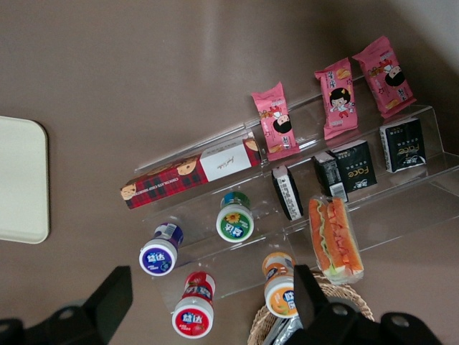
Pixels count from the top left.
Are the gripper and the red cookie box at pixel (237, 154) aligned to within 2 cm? no
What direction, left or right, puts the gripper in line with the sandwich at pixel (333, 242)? To reach the sandwich at pixel (333, 242), the hand has to go right.
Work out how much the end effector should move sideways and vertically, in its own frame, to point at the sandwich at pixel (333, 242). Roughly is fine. To line the gripper up with the sandwich at pixel (333, 242) in its own frame, it should move 13 cm right and 6 cm down.
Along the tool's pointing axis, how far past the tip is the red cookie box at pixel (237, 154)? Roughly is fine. Moving straight along its axis, the tool tip reaches the level of the red cookie box at pixel (237, 154) after 29 cm.
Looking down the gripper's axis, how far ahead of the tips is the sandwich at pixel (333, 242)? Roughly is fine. Along the gripper's pointing direction, the sandwich at pixel (333, 242) lies ahead of the fingertips by 18 cm.
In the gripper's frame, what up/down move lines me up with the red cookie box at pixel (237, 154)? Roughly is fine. The gripper's vertical error to the red cookie box at pixel (237, 154), expressed in its own frame, is 5 cm up.
